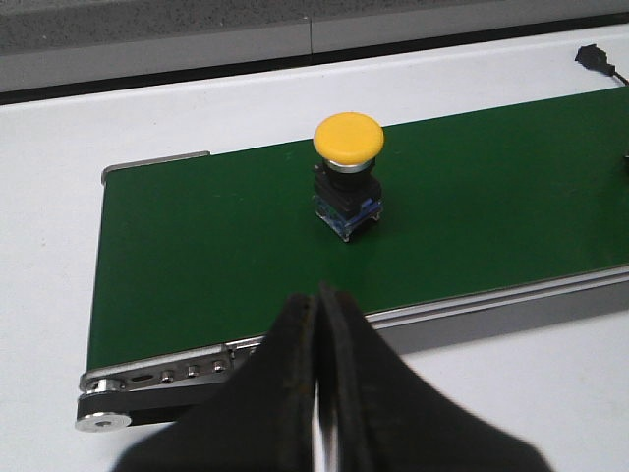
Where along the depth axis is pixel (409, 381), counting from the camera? 7.4 cm
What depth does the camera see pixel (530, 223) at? 31.1 cm
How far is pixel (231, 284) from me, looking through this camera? 29.2 cm
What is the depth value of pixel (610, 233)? 30.5 cm
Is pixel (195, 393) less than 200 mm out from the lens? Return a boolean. false
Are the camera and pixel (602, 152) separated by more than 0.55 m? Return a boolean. false
